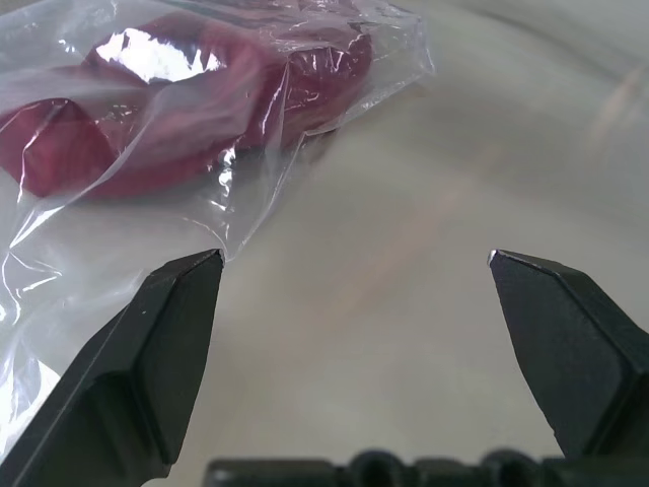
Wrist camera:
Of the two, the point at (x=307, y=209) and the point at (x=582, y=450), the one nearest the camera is the point at (x=582, y=450).
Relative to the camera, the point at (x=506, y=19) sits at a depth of 32 cm.
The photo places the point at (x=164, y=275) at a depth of 8 cm.
